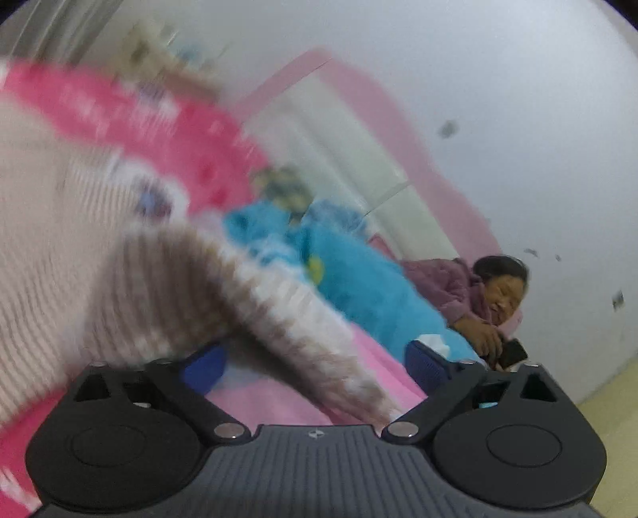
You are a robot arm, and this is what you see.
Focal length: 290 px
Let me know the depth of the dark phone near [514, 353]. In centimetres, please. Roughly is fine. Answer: Close to 52 centimetres.
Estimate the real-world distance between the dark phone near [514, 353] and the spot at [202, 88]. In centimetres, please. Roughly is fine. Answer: roughly 148 centimetres
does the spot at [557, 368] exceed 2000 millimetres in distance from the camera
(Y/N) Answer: N
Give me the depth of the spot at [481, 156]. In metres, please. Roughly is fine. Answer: It's 0.97 metres away.
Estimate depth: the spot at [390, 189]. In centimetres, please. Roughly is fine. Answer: Depth: 104 centimetres.
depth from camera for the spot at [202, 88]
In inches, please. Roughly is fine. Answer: I'd say 42 inches.
